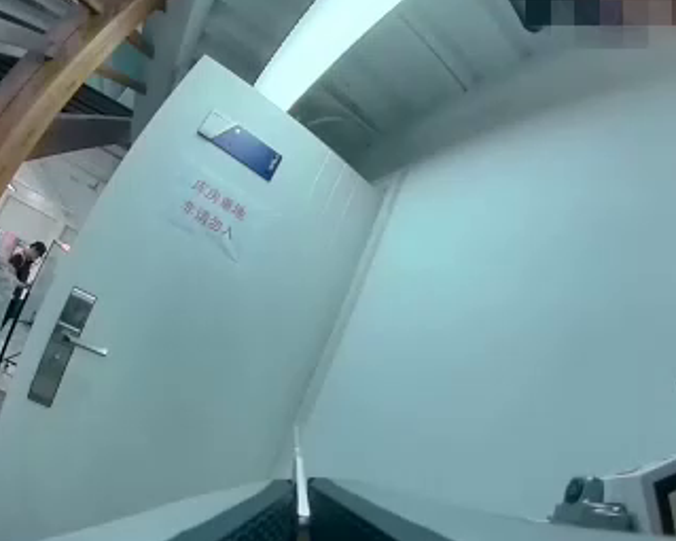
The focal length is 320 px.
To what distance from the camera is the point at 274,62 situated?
1216 millimetres

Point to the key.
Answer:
(299, 501)

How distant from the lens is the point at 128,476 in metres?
0.680

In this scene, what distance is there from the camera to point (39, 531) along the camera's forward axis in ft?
1.559

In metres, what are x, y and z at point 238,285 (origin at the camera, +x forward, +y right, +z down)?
(0.978, -0.313, 0.042)

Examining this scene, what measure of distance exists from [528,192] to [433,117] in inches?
30.51

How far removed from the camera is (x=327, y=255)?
1.200 m

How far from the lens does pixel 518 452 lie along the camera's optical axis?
551 millimetres

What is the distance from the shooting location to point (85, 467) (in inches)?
24.12

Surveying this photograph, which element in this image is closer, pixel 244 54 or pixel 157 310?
pixel 157 310

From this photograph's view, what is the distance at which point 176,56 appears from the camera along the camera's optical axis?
1422 mm

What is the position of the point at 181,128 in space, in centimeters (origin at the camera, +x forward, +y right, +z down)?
(91.2, -47.1, -46.3)

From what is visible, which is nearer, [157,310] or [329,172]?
[157,310]

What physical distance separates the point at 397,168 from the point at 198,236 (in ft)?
3.109

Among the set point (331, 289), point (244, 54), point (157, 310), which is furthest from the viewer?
point (244, 54)

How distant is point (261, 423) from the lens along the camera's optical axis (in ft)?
3.156

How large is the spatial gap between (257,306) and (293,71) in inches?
37.71

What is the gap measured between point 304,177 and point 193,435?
967 millimetres
